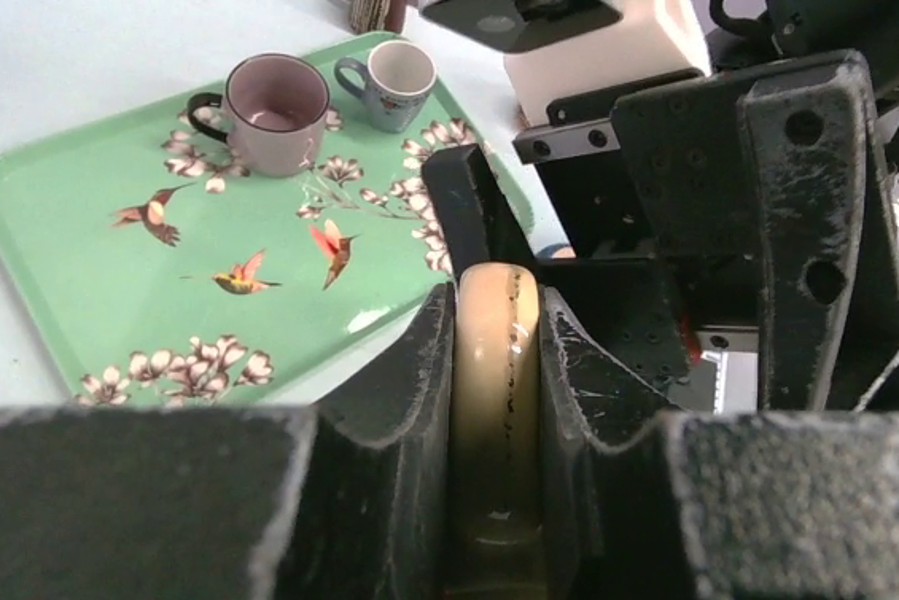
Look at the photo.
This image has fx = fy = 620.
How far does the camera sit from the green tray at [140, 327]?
52.3 cm
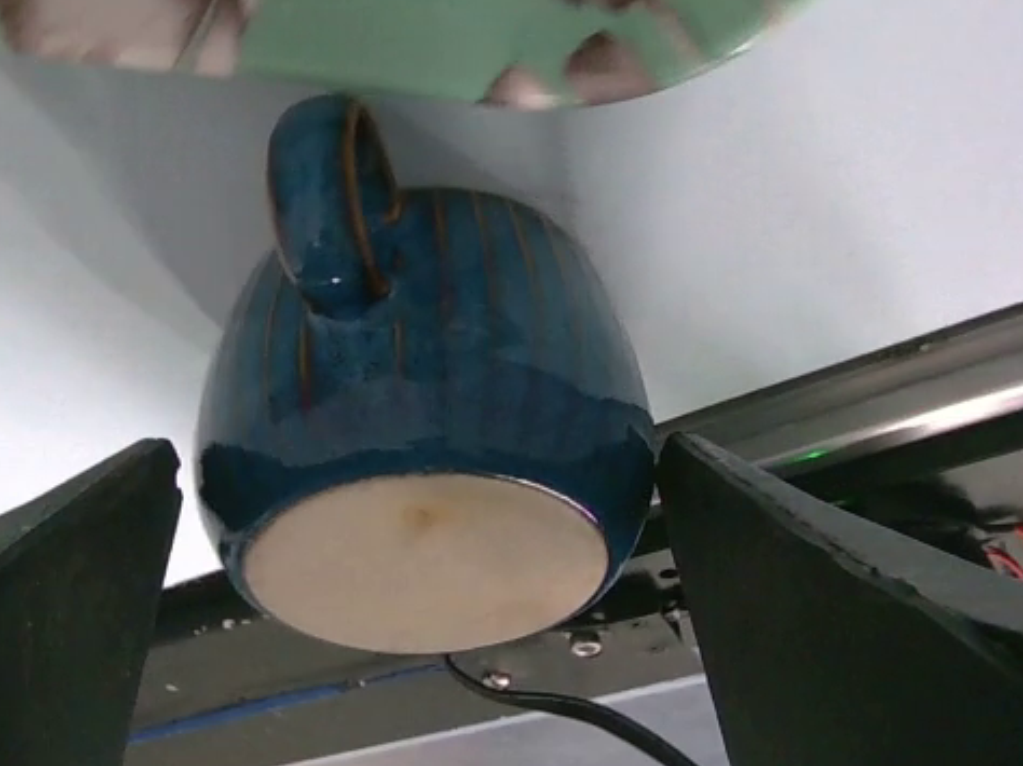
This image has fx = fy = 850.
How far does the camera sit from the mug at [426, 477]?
12.1 cm
